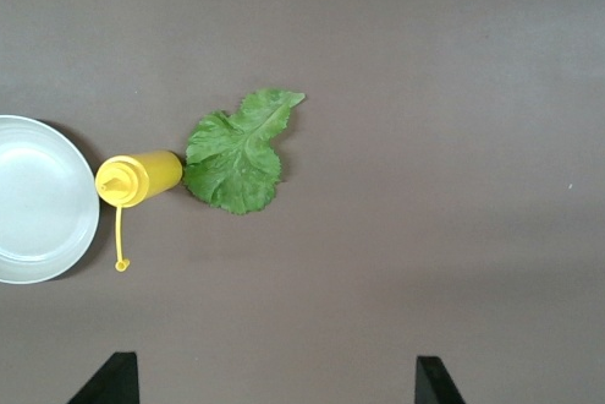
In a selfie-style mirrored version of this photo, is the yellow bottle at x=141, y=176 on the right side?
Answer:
yes
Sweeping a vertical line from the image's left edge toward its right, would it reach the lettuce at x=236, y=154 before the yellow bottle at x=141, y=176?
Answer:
no
